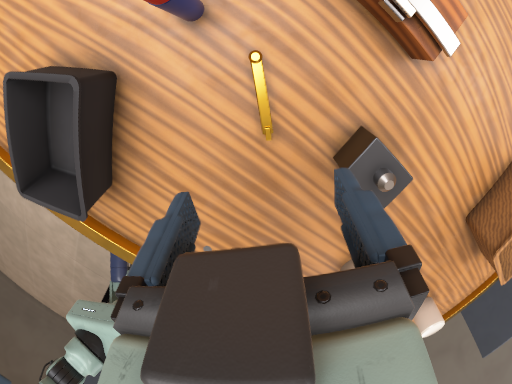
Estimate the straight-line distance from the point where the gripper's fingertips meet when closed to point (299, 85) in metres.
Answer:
0.176

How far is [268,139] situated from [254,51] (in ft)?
0.355

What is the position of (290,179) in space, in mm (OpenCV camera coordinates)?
(48, -17, 332)

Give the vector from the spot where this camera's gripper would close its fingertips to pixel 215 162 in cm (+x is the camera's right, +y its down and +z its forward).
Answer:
(-5.9, -4.4, 16.2)

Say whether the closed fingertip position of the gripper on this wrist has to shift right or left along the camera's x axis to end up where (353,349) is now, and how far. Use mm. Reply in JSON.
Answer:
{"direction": "right", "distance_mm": 19}

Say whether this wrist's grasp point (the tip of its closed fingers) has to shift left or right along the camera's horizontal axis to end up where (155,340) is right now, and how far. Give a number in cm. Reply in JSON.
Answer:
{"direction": "left", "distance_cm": 2.4}

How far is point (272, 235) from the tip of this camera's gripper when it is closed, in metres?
0.238

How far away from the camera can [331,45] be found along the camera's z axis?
9.38 inches

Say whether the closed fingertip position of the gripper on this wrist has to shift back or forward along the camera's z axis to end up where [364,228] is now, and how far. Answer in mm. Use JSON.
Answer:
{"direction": "back", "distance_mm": 61}

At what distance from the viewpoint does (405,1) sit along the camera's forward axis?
0.150 meters

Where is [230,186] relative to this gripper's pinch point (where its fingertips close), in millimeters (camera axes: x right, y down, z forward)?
(-41, -12, 181)

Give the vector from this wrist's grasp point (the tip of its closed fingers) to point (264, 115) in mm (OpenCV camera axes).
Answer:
(6, -96, 123)

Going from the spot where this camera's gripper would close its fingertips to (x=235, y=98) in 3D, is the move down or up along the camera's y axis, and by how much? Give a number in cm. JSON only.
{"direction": "up", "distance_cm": 11.7}

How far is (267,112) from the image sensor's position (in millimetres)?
279

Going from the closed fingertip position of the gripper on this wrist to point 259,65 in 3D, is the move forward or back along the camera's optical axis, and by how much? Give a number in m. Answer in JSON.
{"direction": "forward", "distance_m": 0.092}

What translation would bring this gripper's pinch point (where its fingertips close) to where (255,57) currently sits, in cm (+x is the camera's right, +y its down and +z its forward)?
(-0.5, -15.5, 8.4)

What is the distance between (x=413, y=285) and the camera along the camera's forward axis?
67mm

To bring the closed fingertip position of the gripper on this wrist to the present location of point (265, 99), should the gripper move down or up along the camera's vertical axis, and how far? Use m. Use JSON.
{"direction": "up", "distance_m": 0.114}

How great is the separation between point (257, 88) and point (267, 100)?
0.74 inches
